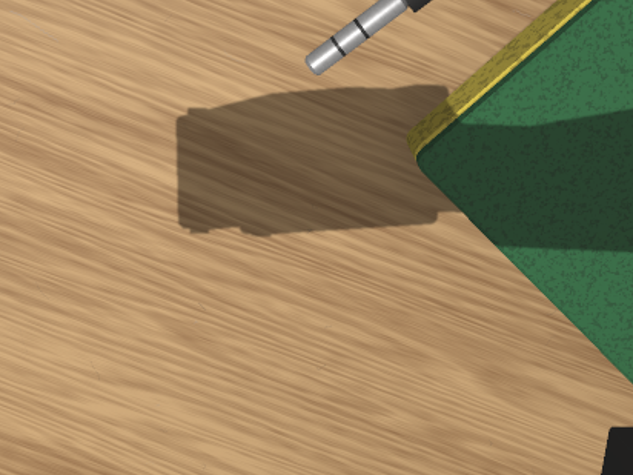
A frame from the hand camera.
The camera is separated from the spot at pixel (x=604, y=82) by 229 mm.
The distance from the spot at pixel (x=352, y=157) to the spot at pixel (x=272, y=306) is 54 mm.
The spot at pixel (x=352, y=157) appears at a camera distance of 259 mm.
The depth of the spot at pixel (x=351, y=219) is 267 mm.
